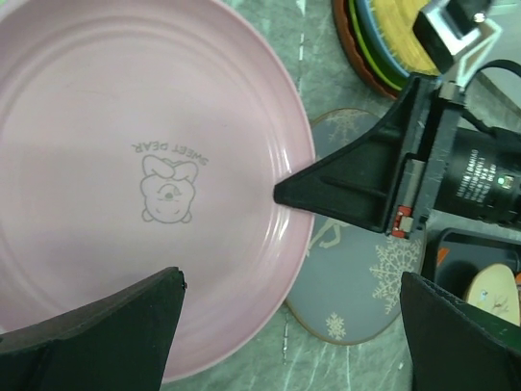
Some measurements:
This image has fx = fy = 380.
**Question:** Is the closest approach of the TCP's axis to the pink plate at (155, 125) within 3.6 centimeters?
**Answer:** no

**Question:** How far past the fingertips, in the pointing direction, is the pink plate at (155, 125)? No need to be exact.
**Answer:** About 10 centimeters.

